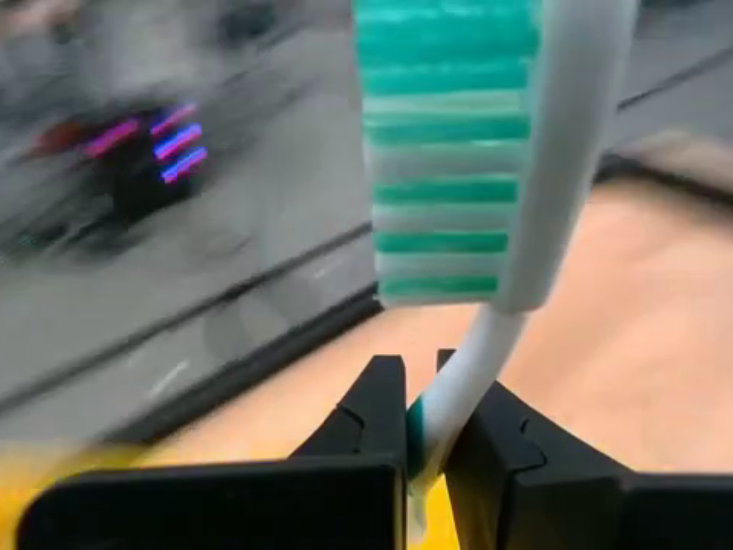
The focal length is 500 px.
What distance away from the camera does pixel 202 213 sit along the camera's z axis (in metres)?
2.31

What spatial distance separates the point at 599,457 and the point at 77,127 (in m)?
2.51

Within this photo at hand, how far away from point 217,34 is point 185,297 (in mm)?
1783

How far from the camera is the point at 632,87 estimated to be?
325.4 centimetres

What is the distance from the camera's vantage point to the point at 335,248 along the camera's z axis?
202.5 cm

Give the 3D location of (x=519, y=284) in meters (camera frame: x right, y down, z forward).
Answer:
(0.020, 0.001, 0.064)

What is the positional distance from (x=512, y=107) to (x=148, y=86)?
258.4cm

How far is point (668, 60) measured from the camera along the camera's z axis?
3608 millimetres

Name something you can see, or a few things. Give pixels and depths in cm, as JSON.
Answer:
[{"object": "toothbrush", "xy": [461, 168], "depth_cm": 5.8}]

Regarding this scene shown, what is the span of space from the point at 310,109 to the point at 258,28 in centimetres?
56.4

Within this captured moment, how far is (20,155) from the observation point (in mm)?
2403

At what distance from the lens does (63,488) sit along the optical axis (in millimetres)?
36

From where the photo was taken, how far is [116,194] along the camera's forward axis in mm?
2218

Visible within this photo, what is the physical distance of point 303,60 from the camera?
4157 millimetres

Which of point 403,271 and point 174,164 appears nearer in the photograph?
point 403,271

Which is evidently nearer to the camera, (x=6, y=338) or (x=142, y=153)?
(x=6, y=338)

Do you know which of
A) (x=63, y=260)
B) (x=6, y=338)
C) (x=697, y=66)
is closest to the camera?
(x=6, y=338)

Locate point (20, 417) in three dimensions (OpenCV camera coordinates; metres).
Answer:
(-1.011, 0.418, 1.450)
